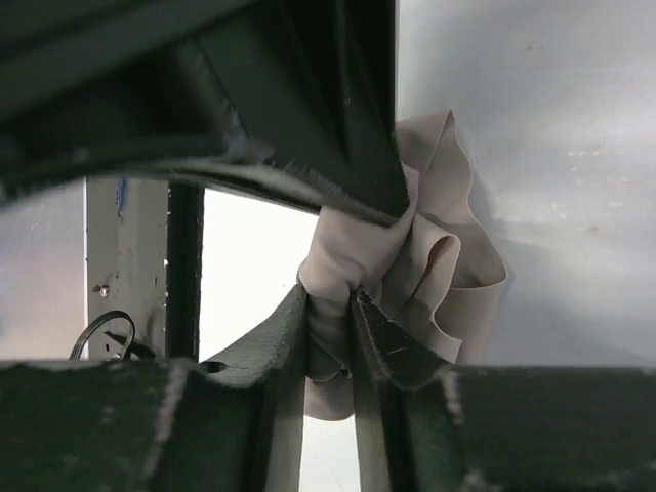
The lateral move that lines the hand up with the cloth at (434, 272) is 3.4 cm to the right.
